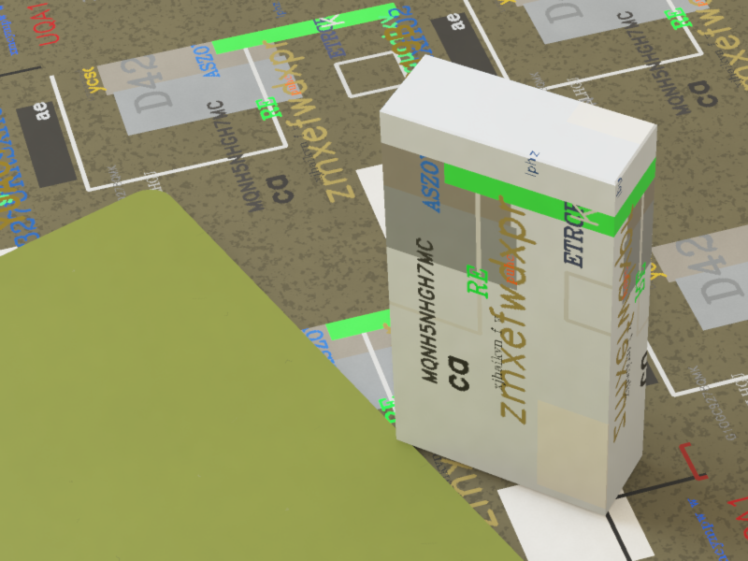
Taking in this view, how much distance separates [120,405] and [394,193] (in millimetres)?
183

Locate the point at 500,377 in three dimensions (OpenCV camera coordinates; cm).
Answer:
(4.9, 3.7, 100.2)

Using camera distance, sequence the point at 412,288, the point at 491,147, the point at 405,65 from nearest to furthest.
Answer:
the point at 491,147
the point at 412,288
the point at 405,65

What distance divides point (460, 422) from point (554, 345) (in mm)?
74

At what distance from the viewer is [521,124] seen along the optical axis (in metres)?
0.929

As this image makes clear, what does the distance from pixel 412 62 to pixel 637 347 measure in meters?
0.290

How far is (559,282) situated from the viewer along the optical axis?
95.1cm

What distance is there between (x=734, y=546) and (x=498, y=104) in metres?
0.207

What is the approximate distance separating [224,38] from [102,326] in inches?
7.96

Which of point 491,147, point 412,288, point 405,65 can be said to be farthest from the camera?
point 405,65

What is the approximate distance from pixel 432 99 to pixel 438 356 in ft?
0.389

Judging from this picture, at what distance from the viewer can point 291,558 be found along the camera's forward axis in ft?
3.337

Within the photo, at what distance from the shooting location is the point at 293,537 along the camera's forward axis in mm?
1025

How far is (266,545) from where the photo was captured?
1022 mm

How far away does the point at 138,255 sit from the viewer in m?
1.146

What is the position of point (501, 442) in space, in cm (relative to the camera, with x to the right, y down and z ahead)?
(5.0, 6.4, 102.7)

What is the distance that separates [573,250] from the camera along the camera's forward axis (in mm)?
936

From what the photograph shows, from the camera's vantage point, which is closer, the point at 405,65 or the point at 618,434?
the point at 618,434

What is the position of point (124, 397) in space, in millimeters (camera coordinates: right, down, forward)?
(-104, 49, 1084)

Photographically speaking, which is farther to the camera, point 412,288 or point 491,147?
point 412,288

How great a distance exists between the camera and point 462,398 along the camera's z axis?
1022mm

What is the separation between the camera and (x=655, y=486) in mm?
1039
